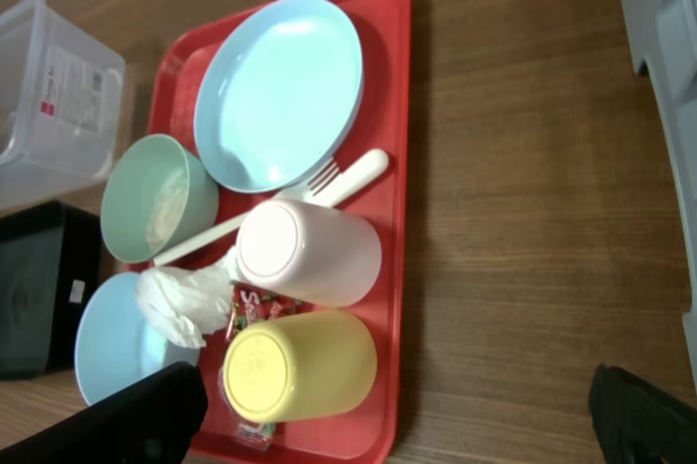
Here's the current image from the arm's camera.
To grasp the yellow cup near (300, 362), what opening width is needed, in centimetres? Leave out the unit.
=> 6.1
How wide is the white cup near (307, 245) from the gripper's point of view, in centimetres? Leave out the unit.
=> 6.2
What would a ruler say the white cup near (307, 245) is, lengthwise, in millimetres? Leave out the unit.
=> 100
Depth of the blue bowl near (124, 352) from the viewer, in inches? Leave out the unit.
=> 15.4
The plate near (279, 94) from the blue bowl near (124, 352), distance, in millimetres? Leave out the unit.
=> 284
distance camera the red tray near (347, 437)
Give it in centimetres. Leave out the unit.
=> 29.9
